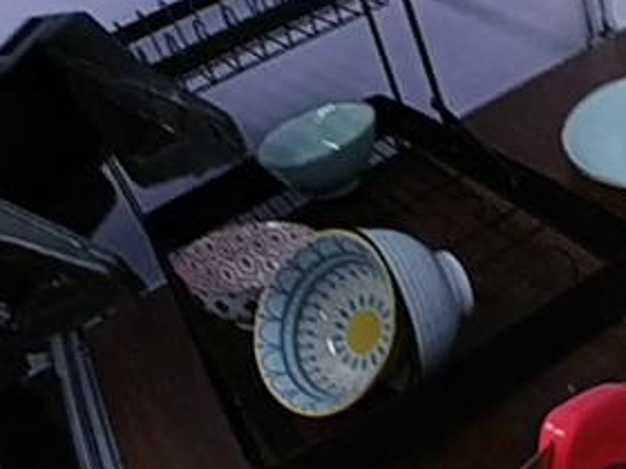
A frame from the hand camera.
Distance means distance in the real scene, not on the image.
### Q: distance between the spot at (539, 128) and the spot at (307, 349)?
Roughly 35 centimeters in a straight line.

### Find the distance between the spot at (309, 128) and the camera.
Roughly 75 centimeters from the viewpoint.

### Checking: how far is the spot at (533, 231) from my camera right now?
The spot at (533, 231) sits about 58 centimeters away.

